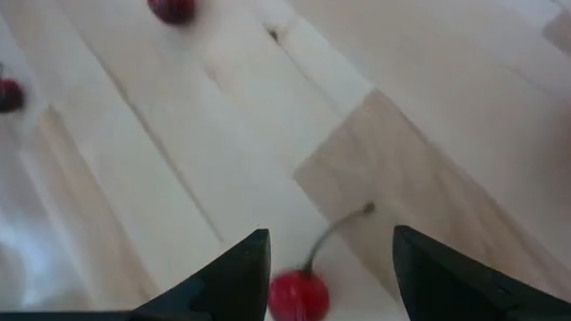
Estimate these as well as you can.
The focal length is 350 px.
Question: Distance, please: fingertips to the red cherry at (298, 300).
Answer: 0.9 inches

